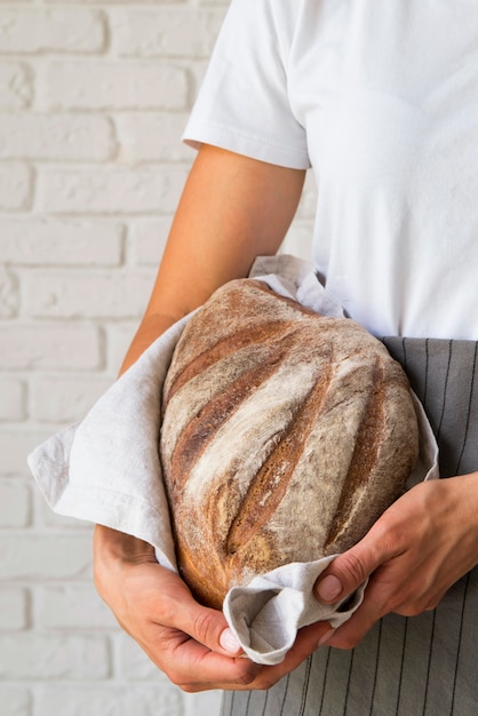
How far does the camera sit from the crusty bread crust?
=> 97.6 cm
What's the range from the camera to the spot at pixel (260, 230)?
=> 129.1 cm
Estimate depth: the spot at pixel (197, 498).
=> 99.1 cm
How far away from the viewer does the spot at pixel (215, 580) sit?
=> 98.3 cm
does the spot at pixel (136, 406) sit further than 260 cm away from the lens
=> no
